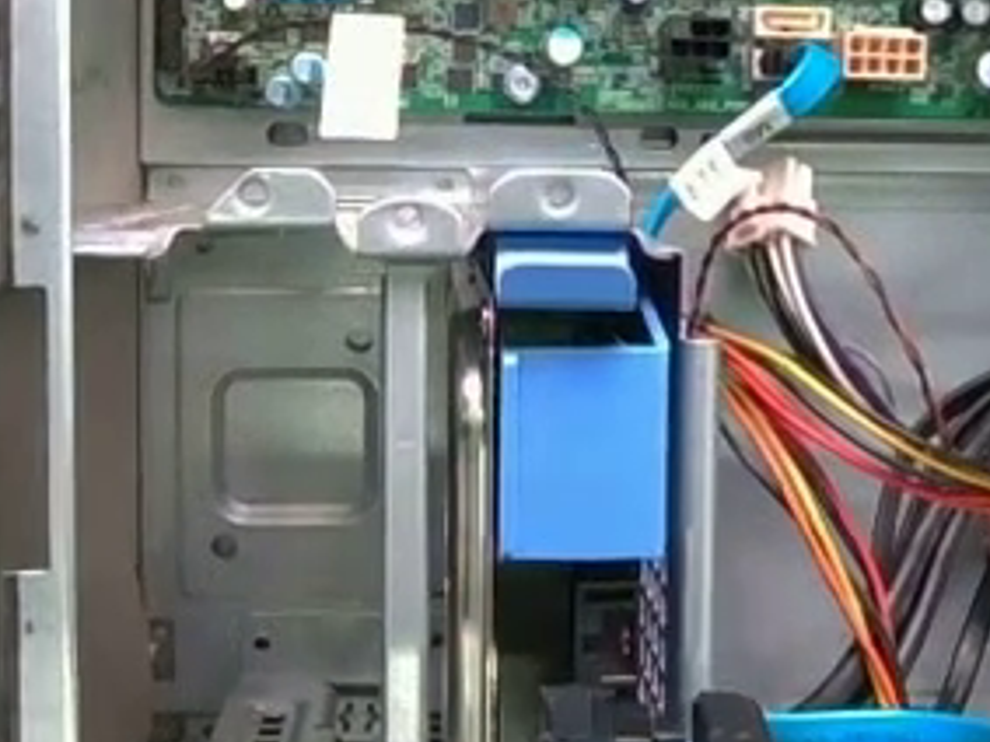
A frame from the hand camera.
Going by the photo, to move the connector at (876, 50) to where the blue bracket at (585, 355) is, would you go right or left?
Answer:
left
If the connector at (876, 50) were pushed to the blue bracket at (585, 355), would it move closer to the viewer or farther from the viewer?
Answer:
closer
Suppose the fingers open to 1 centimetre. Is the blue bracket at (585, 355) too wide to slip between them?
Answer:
yes
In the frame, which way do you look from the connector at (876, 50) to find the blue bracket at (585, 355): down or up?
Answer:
down
